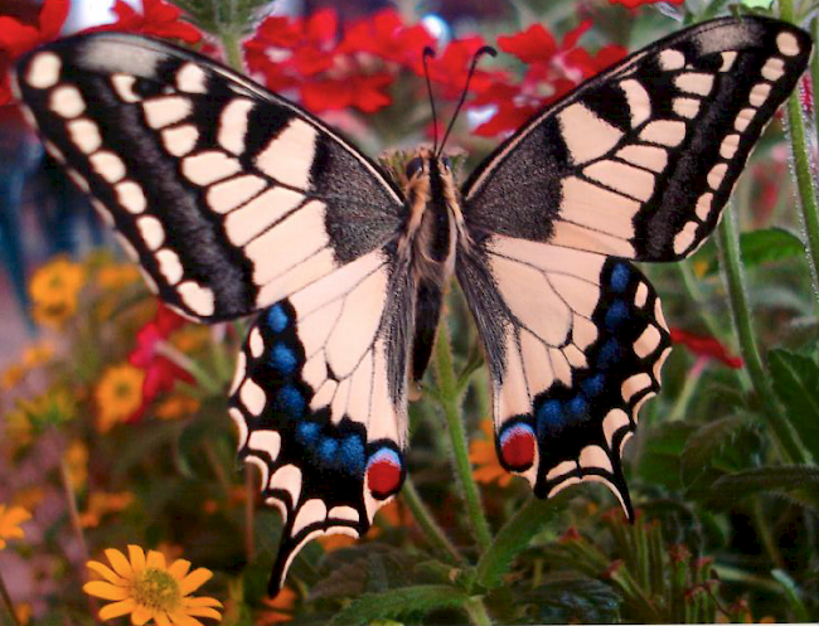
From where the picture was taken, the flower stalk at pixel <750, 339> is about 14.1 cm away.
